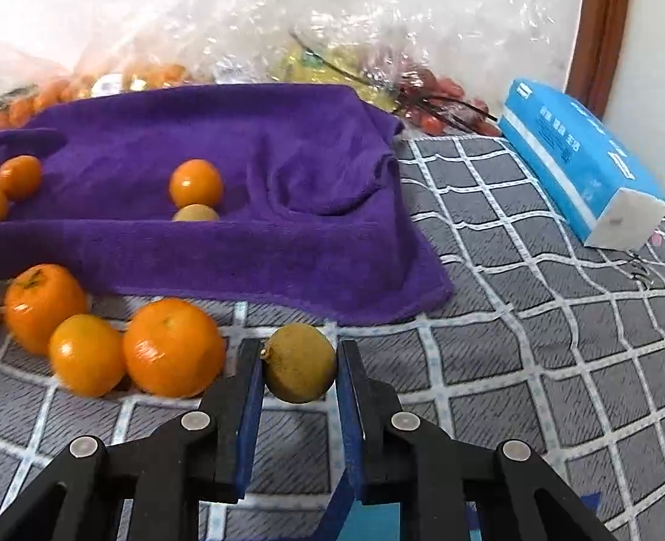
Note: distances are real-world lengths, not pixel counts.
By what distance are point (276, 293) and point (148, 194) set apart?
0.417 feet

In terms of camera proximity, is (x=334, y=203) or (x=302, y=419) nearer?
(x=302, y=419)

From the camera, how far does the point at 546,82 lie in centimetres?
43.7

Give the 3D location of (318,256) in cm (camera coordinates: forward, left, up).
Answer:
(16.1, 0.6, 0.6)

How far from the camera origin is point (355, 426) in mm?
78

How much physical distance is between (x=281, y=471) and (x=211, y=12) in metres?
0.43

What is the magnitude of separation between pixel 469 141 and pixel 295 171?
6.30 inches

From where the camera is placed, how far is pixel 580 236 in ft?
0.71

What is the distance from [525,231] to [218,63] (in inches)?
12.71

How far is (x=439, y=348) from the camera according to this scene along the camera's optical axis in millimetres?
152

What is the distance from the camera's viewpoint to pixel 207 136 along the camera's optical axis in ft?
0.94

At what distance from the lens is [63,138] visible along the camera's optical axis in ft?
0.92

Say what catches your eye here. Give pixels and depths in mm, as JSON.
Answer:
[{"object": "yellow-green fruit", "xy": [298, 362], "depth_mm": 108}, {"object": "purple towel", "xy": [184, 259], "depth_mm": 159}]

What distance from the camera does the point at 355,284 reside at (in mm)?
162

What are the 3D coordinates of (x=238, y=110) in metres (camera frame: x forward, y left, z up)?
(0.301, 0.082, 0.143)

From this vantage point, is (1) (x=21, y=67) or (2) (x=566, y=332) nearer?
(2) (x=566, y=332)

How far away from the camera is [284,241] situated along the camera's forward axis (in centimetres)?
15.8

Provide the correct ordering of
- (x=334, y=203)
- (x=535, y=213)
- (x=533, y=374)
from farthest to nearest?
1. (x=535, y=213)
2. (x=334, y=203)
3. (x=533, y=374)
